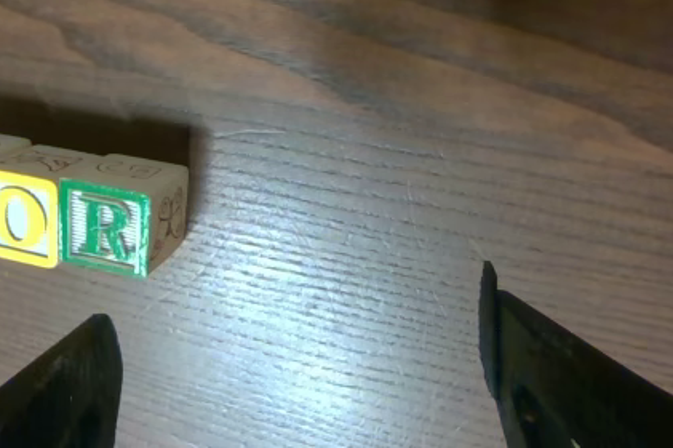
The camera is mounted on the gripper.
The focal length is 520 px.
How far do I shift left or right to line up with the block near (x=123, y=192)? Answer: 4.7 centimeters to the left
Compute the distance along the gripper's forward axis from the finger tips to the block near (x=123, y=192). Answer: 6.1 centimeters
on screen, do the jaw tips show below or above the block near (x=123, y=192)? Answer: below
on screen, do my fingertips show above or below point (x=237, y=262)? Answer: below
